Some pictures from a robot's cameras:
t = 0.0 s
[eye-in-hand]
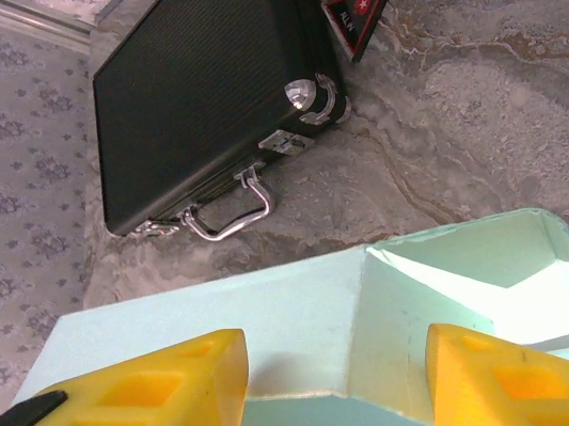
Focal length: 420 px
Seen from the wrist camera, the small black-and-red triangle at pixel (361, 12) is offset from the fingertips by 23mm right.
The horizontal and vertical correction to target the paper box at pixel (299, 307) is 9mm left and 1mm up.
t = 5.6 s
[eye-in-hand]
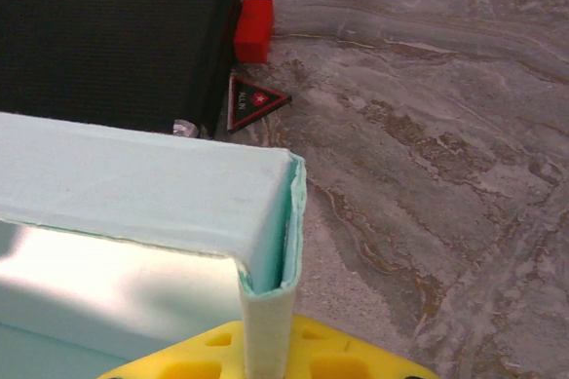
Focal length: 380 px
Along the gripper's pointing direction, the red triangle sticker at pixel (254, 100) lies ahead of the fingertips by 300mm.
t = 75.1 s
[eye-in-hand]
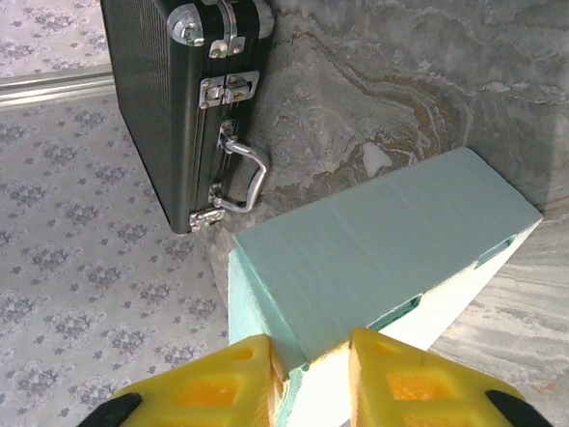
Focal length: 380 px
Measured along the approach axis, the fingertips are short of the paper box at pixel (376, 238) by 27mm.
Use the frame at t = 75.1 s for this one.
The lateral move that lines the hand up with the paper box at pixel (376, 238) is 19mm right.
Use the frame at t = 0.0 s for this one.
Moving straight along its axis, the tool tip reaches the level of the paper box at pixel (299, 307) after 12mm.
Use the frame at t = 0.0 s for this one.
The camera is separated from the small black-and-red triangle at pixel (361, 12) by 324mm.
